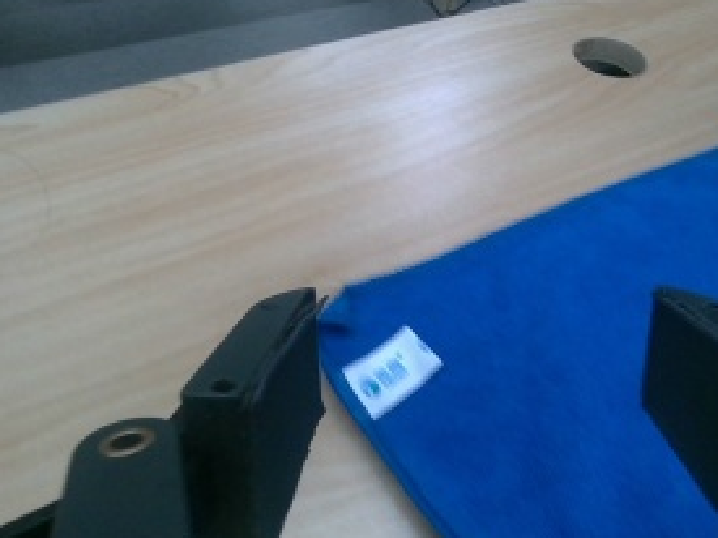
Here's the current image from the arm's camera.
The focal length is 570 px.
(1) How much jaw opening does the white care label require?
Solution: Approximately 2.1 centimeters
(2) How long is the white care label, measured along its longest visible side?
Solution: Approximately 3.4 centimeters
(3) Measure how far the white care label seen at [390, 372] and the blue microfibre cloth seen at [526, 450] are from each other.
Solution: Approximately 5.7 centimeters
